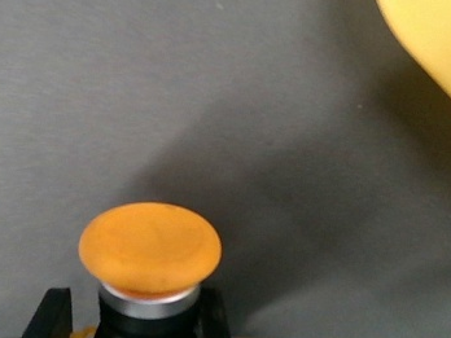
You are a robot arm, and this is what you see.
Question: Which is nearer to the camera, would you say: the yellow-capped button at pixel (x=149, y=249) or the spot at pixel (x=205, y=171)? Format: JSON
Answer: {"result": "yellow-capped button at pixel (x=149, y=249)"}

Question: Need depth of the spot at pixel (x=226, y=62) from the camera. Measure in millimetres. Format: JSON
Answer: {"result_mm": 147}

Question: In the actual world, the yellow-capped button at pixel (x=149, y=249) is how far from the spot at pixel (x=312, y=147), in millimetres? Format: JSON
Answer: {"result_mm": 59}

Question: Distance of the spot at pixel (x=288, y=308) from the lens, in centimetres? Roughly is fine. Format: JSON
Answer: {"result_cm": 18}

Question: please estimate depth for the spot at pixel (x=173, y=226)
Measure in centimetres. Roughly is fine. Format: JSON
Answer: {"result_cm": 14}

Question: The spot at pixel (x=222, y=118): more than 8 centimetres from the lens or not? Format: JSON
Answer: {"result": true}

